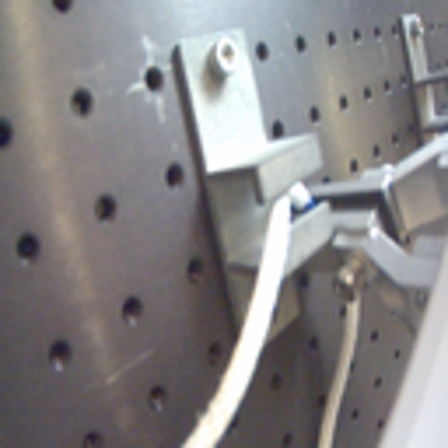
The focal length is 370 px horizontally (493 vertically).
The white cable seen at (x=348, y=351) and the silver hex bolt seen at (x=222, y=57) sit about 0.117 m from each other.
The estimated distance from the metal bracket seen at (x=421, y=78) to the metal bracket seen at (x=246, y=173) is 0.177 m.
